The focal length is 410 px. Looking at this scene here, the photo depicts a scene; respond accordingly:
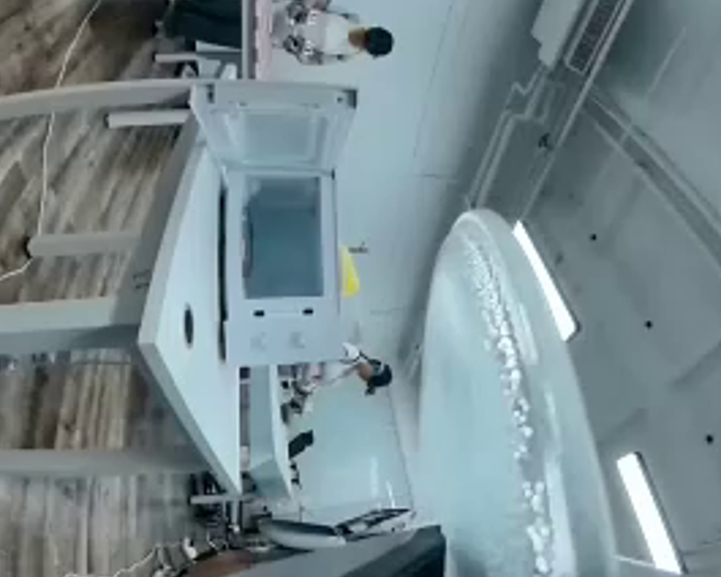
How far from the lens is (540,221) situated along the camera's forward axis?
13.012 feet

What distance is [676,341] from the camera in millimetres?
2375

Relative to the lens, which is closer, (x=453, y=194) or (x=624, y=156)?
(x=624, y=156)

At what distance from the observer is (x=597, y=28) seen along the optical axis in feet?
8.055

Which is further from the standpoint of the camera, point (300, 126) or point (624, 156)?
point (624, 156)

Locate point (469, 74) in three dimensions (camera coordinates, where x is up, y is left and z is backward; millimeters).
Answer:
(1927, -895, -3370)

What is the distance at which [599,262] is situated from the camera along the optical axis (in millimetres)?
3173

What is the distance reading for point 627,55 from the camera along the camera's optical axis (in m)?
2.574

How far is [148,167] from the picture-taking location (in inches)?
96.25

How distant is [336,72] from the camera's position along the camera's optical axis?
10.787 feet

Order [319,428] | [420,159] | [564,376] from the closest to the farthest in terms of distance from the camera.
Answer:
[564,376] → [420,159] → [319,428]

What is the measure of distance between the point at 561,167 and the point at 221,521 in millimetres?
4392

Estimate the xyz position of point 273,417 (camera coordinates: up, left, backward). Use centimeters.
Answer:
(-69.5, 48.9, -220.9)

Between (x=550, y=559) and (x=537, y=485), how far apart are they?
0.014m

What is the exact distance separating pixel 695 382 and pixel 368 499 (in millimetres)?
3696

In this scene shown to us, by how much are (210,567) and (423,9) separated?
13.005 feet

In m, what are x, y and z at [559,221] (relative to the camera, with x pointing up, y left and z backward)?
(0.697, -1.939, -3.727)

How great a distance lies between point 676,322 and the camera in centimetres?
237.4

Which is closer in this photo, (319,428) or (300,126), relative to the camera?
(300,126)

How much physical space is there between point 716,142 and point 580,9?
141.4 centimetres

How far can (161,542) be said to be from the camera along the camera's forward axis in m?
2.000

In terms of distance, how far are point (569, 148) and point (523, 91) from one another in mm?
724

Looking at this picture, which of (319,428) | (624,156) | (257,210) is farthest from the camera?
(319,428)
